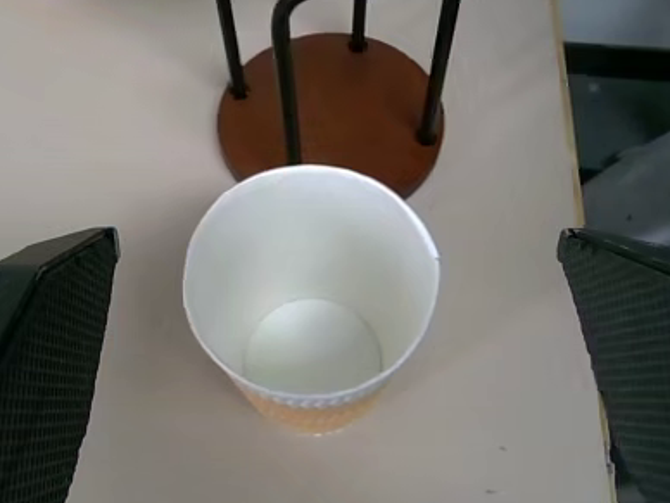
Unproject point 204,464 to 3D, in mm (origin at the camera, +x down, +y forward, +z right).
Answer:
(80, 257, -49)

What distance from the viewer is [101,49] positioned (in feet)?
1.141

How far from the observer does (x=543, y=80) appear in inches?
13.29

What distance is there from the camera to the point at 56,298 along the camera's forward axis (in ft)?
0.257

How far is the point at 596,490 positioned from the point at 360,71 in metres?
0.203

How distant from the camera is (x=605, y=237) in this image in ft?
0.318

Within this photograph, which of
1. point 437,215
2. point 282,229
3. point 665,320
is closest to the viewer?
point 665,320

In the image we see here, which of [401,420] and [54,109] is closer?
[401,420]

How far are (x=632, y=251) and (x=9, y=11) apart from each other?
14.79 inches

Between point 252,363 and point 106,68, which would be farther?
point 106,68

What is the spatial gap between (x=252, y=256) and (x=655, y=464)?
0.542 ft

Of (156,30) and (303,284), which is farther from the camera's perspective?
(156,30)

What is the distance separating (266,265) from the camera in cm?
24.5

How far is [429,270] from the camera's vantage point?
20.3cm

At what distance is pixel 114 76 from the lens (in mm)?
339

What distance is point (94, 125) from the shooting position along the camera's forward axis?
1.070ft

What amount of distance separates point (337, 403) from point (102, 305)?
108 mm

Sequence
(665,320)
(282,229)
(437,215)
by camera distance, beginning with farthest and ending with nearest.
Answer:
(437,215), (282,229), (665,320)

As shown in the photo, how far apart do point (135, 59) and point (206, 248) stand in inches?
7.09

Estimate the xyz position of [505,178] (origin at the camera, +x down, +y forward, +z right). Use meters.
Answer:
(-0.033, 0.312, 0.075)

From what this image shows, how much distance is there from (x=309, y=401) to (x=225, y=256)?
0.194 feet

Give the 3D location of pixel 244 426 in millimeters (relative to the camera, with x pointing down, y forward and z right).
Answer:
(67, 264, -35)

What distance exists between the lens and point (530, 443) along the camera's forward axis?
26.4cm
